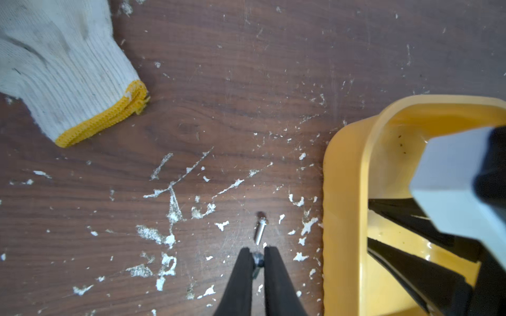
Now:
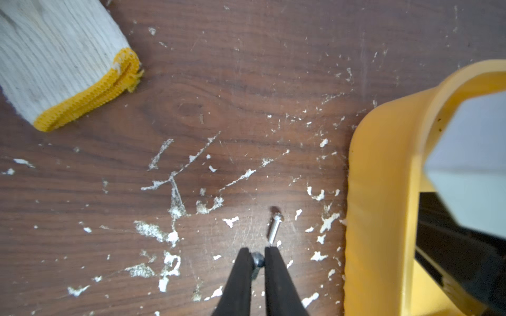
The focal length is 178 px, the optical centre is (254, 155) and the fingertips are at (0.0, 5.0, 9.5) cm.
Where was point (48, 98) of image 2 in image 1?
[69, 120]
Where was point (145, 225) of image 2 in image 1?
[146, 229]
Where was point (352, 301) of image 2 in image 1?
[331, 299]
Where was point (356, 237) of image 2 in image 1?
[331, 239]
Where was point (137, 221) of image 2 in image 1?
[138, 225]
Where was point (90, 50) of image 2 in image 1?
[106, 81]
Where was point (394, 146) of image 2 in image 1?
[351, 159]
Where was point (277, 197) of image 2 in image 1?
[263, 203]
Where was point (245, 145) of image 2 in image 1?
[235, 158]
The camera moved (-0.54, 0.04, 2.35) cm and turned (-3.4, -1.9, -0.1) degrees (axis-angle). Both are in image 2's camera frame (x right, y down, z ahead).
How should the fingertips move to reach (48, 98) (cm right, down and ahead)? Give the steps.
Same point in image 1: (69, 120)
Lens distortion: small
Corrected for the turn = (69, 120) rotated by (3.4, 1.9, 0.1) degrees = (79, 110)
Shift in x = 79 − 48 = 31 px
Pixels from centre = 79 − 254 = -175 px
Depth = (focal length × move right − pixels from centre × move ahead) ÷ shift = (178 × (-0.54) − (-175) × 2.35) ÷ 31 = (-96.12 − (-411.25)) ÷ 31 = 315.13 ÷ 31 = 10.2 cm
Right of the camera ≈ -11.9 cm
Down from the camera ≈ -3.1 cm
From the fingertips = (right, down, depth) − fingertips = (-11.9, -3.1, 10.2) − (0.0, 5.0, 9.5) = (-11.9, -8.1, 0.7) cm
If I closed now, would that point be between the fingertips? no
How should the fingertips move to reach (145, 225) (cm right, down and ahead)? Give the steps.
Same point in image 1: (146, 229)
Lens distortion: small
Corrected for the turn = (146, 229) rotated by (3.4, 1.9, 0.1) degrees = (156, 215)
Shift in x = 156 − 145 = 11 px
Pixels from centre = 156 − 254 = -98 px
Depth = (focal length × move right − pixels from centre × move ahead) ÷ shift = (178 × (-0.54) − (-98) × 2.35) ÷ 11 = (-96.12 − (-230.3)) ÷ 11 = 134.18 ÷ 11 = 12.2 cm
Right of the camera ≈ -7.5 cm
Down from the camera ≈ 4.5 cm
From the fingertips = (right, down, depth) − fingertips = (-7.5, 4.5, 12.2) − (0.0, 5.0, 9.5) = (-7.5, -0.5, 2.7) cm
If I closed now, would that point be between the fingertips? no
